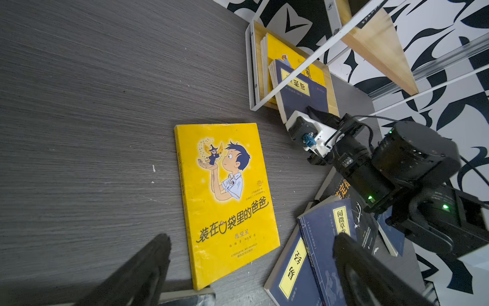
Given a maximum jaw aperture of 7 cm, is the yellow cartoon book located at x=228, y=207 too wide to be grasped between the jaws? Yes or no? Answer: yes
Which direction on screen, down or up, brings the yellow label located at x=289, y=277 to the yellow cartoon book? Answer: up
